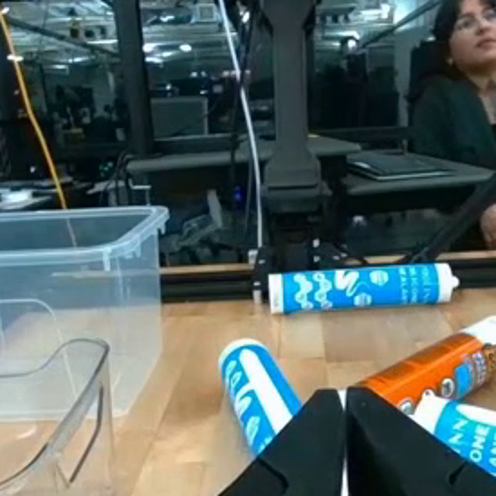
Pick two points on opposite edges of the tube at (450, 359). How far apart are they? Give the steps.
True size ~ 4.6 cm
Edge pixels: (442, 342), (467, 392)
Size in pixels = sqrt((467 - 442)**2 + (392 - 342)**2) = 56 px
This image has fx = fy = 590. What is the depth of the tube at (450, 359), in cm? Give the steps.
Depth = focal length * true size / size in pixels = 590 * 4.6 / 56 = 48.5 cm
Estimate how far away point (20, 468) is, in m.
0.441
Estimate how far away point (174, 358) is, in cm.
61.8
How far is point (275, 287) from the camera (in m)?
0.728
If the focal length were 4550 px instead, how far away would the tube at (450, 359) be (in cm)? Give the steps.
Depth = focal length * true size / size in pixels = 4550 * 4.6 / 56 = 373.8 cm
